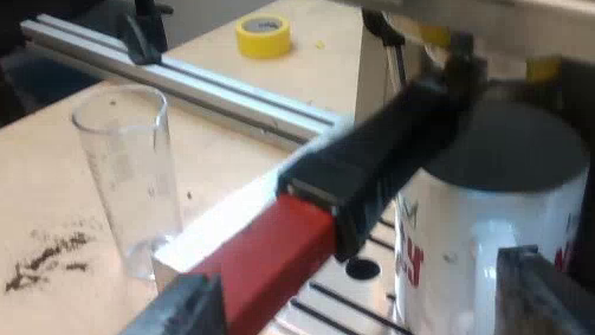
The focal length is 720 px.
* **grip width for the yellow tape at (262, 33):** 54 millimeters
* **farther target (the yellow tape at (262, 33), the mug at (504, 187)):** the yellow tape
